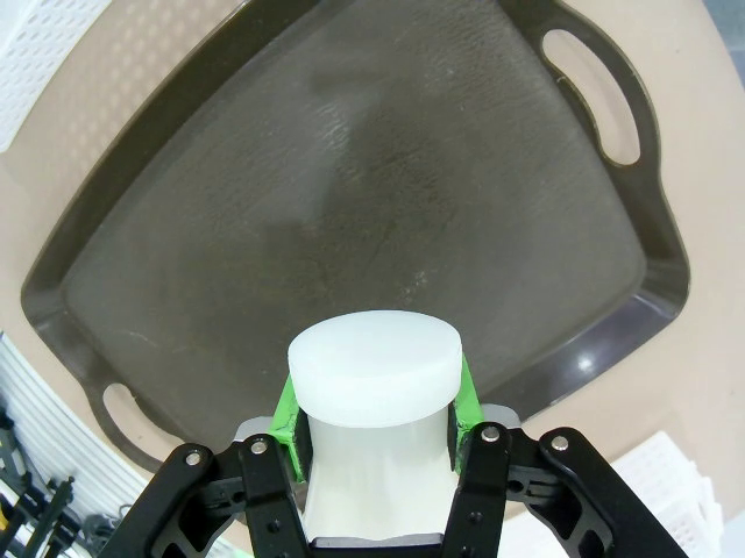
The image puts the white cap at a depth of 0.108 m.
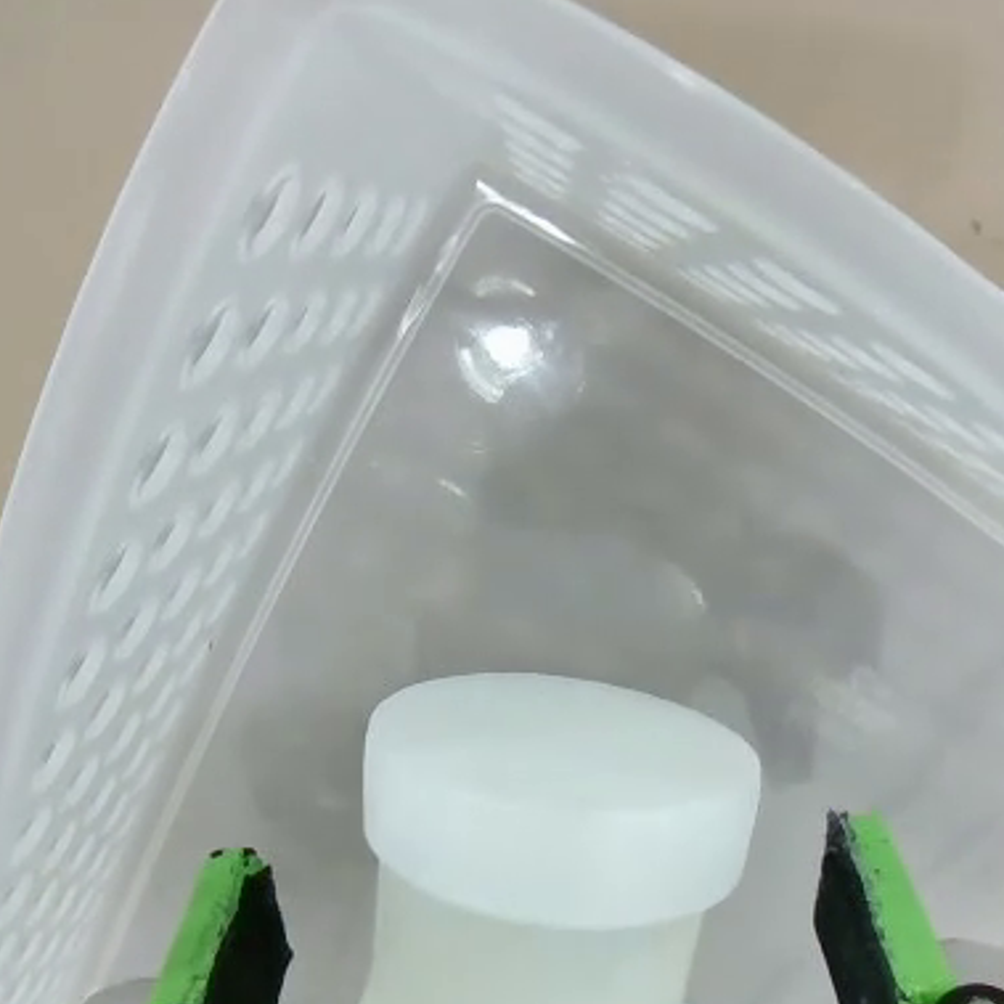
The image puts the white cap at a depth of 0.110 m.
